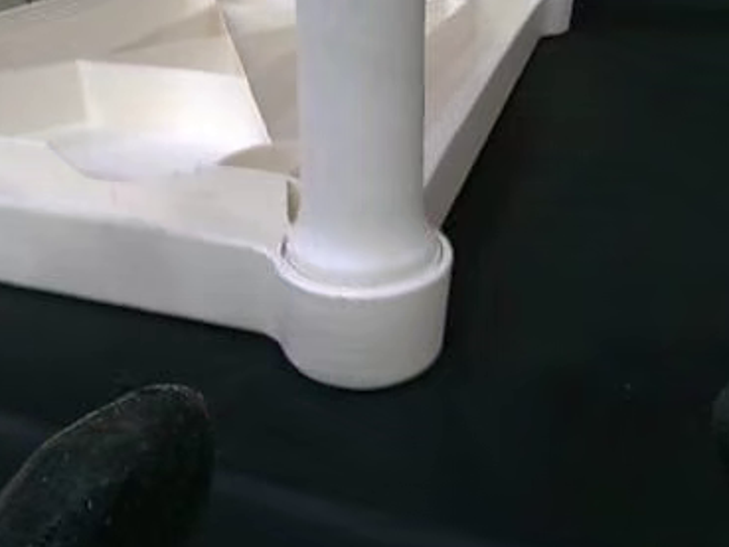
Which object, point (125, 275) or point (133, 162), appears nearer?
point (125, 275)

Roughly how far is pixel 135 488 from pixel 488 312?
0.733 ft

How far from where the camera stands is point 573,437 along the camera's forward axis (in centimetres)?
23.3

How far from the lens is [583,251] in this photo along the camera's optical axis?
0.33 m

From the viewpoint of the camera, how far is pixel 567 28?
69.5 centimetres

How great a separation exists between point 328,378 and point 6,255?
5.55 inches

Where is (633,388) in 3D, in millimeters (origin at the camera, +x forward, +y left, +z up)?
(252, -86, -36)

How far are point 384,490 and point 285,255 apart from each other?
0.08m

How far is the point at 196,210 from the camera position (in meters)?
0.28

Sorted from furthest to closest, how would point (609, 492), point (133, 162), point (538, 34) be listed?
1. point (538, 34)
2. point (133, 162)
3. point (609, 492)

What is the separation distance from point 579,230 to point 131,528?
299mm

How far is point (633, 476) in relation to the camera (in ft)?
0.72

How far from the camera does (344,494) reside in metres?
0.21

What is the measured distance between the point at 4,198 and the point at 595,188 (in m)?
0.26

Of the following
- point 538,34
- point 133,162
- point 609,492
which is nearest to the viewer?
point 609,492

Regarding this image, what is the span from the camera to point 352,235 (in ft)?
0.76

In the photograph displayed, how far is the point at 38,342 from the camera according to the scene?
271 mm

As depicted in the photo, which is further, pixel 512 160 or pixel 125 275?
pixel 512 160

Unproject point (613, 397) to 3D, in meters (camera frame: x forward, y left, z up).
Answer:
(0.248, -0.078, -0.039)

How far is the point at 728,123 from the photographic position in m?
0.47

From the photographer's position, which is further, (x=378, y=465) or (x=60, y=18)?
(x=60, y=18)

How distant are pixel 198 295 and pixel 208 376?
1.40 inches

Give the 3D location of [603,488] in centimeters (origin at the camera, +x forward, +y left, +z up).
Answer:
(21.5, -6.5, -5.8)
